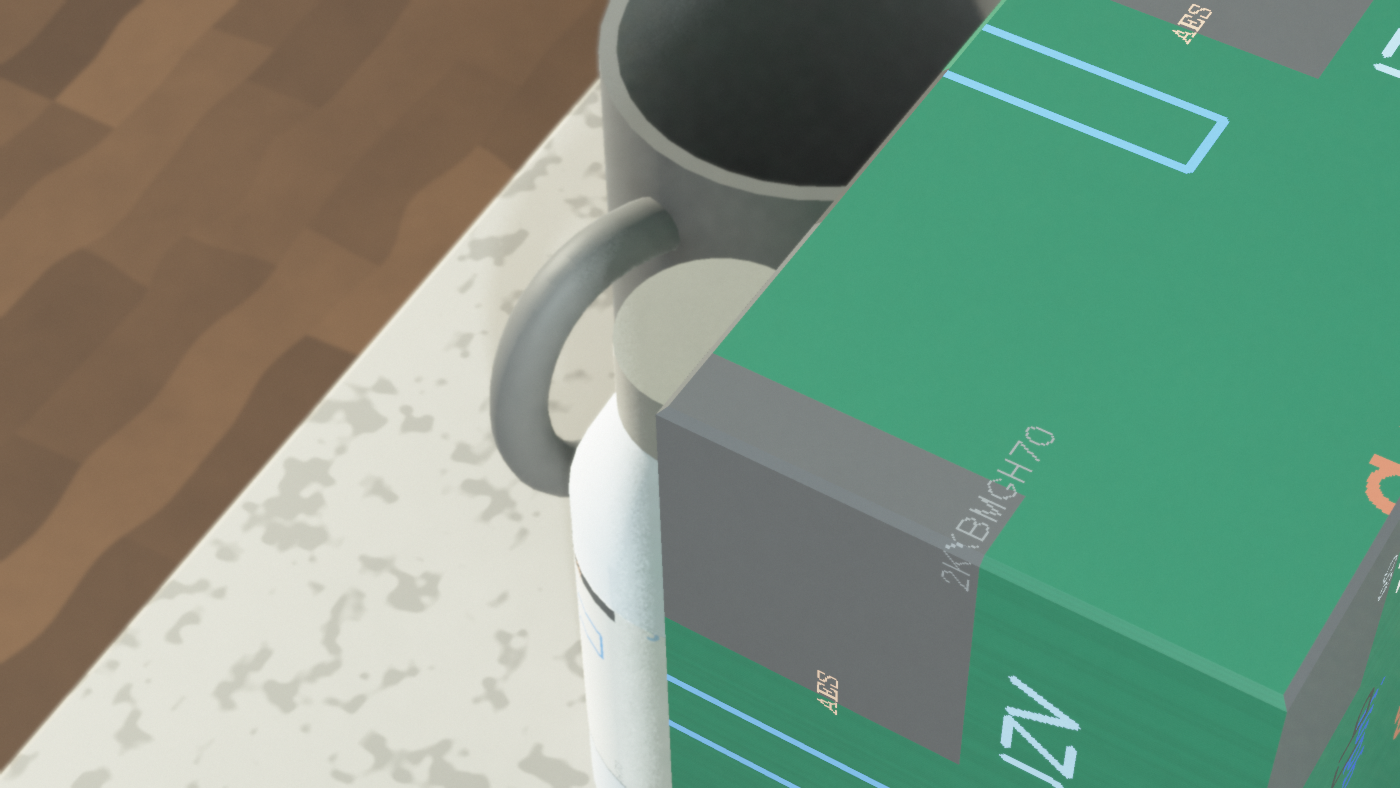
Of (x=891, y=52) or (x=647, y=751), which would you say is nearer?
(x=647, y=751)

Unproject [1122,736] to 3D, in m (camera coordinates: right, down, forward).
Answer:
(0.035, 0.029, 0.226)

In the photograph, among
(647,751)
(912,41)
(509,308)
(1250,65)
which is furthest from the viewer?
(509,308)

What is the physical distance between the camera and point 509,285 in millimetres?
534

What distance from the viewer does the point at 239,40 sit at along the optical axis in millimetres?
1960

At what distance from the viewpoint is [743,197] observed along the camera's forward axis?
427 mm

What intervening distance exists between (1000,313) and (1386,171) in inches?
1.60

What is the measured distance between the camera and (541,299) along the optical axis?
1.416 ft

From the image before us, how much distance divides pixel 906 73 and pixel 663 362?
13.4cm

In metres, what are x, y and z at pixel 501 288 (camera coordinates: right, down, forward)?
(-0.039, -0.021, 0.533)

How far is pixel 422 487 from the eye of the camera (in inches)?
19.70

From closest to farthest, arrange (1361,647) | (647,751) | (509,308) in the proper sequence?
1. (1361,647)
2. (647,751)
3. (509,308)

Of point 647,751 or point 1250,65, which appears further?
point 647,751

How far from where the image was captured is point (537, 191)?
551 millimetres

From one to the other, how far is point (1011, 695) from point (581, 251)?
0.212 metres

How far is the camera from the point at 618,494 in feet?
1.282

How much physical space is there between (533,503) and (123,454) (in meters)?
1.253

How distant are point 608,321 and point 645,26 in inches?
3.08

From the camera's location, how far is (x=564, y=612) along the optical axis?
48.1cm

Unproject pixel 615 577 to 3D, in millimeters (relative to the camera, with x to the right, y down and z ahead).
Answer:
(-12, 27, 396)

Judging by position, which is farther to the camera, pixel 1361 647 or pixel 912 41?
pixel 912 41

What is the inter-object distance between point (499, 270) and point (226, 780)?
0.126 metres

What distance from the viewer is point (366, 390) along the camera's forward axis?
1.694ft
